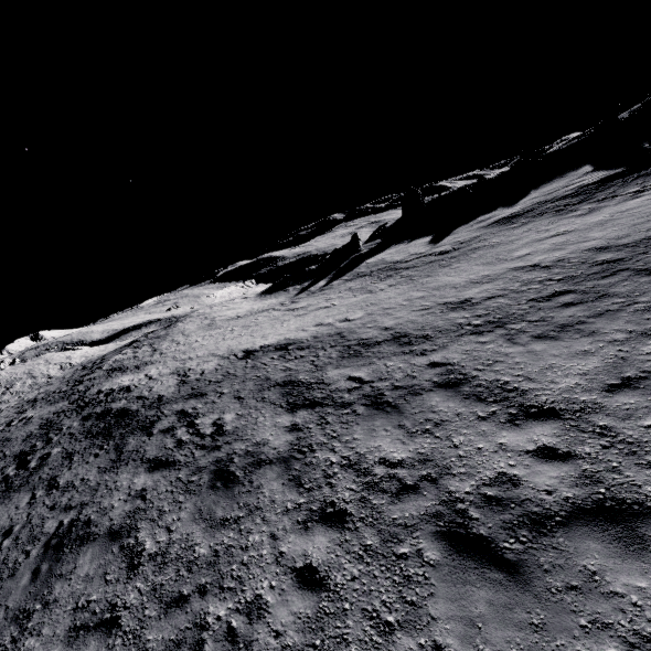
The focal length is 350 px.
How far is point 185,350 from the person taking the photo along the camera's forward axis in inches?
866

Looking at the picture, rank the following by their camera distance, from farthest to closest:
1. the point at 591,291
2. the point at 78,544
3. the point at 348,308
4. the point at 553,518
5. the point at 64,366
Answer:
the point at 64,366
the point at 348,308
the point at 591,291
the point at 78,544
the point at 553,518

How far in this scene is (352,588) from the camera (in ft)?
16.0

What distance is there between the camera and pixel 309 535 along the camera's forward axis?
598 cm

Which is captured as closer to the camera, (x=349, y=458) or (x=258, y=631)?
(x=258, y=631)

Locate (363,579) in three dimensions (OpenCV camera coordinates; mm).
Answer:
(536, 3529, 4934)

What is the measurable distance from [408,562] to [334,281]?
87.1ft

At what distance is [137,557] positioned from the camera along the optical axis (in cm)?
714

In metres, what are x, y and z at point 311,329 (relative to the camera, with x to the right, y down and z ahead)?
(-0.65, 0.20, 17.45)

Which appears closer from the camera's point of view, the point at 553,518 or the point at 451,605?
the point at 451,605

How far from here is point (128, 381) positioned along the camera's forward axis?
19528 mm

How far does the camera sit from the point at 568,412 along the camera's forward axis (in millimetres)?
6029

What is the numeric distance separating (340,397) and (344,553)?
15.1 ft

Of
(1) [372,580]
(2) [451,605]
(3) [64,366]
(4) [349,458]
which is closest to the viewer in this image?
(2) [451,605]

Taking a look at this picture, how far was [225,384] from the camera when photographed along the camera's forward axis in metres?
14.1

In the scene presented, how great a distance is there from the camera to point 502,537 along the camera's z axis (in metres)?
4.60

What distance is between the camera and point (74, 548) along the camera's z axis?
8.07 meters

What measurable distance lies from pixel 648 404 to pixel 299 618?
242 inches

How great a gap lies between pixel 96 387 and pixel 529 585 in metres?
22.3

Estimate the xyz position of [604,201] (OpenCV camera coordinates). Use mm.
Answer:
(15372, -6820, 18907)

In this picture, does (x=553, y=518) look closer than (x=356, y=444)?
Yes

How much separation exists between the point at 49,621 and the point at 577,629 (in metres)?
8.36

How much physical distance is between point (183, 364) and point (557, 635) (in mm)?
18401
